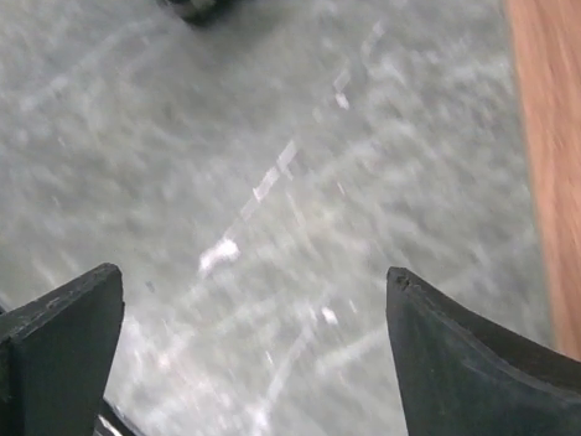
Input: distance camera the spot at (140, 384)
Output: ~0.352 meters
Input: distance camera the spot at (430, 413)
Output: ~0.107 meters
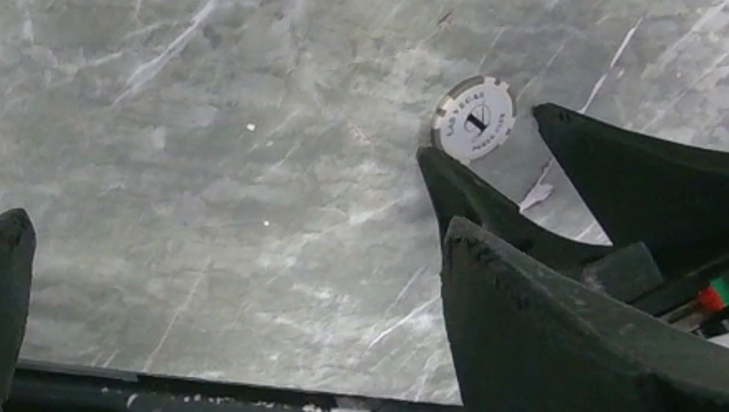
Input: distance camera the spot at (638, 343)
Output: ~0.089 meters
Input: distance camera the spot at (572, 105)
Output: ~0.329 meters
